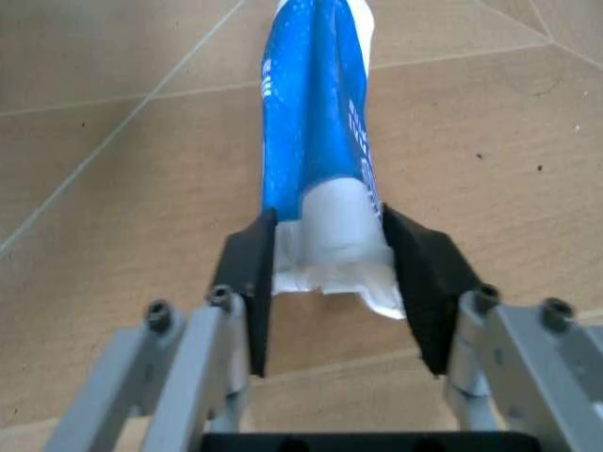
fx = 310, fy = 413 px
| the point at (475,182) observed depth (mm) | 178 |
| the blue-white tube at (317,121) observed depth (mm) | 137 |
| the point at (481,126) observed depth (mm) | 191 |
